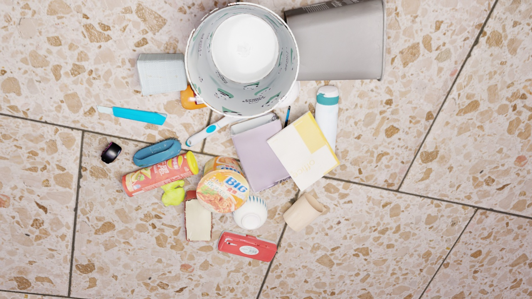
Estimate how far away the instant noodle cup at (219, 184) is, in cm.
112.6
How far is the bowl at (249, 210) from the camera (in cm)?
122.5
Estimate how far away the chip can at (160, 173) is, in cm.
111.4
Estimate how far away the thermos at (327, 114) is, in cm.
110.3
